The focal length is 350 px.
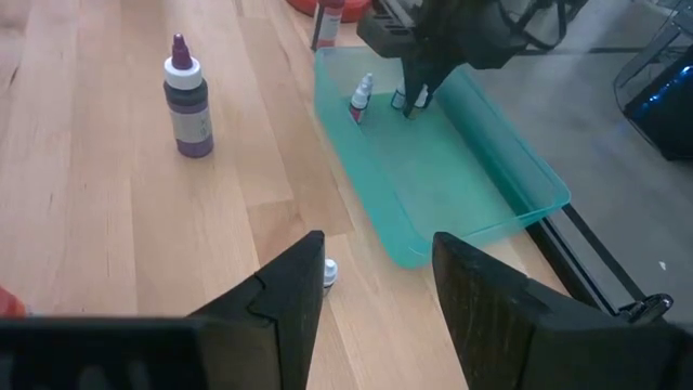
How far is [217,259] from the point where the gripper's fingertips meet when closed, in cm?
22.2

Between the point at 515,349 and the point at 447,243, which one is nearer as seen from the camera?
the point at 515,349

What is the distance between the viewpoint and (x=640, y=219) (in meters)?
1.743

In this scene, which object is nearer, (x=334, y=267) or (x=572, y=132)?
(x=334, y=267)

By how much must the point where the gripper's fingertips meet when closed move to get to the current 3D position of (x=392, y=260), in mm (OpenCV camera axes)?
(34, 44, 223)

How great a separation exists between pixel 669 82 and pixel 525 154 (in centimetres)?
258.9

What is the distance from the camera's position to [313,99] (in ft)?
1.376

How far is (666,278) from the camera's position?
1548 mm

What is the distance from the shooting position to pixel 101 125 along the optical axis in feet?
1.132

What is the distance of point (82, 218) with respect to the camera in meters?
0.288

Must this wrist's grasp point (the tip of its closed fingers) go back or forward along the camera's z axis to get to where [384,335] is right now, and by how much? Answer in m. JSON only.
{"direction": "forward", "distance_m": 0.180}

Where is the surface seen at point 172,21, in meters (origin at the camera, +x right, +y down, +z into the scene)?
(-0.229, -0.230, 0.466)

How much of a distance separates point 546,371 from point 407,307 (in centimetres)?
26.5

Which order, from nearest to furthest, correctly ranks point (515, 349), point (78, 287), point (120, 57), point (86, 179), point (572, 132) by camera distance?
point (515, 349) < point (78, 287) < point (86, 179) < point (120, 57) < point (572, 132)

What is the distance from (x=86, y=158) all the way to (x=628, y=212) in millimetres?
2193

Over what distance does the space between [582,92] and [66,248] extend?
9.368ft

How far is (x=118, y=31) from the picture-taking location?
16.94 inches

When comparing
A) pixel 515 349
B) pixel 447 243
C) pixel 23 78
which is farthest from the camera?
pixel 23 78

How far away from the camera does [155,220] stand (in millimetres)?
301

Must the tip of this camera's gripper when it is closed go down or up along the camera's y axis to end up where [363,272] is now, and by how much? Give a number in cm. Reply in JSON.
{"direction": "down", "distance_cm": 5.2}

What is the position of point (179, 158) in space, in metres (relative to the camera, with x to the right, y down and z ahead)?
(-0.162, -0.035, 0.344)

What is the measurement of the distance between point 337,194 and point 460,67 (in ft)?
0.756

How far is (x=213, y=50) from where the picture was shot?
0.450 meters

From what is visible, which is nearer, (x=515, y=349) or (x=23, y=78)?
(x=515, y=349)

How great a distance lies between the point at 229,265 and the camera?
293 mm

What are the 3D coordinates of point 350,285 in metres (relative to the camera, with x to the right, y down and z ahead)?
(0.005, 0.080, 0.308)

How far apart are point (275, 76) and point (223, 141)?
12.9 cm
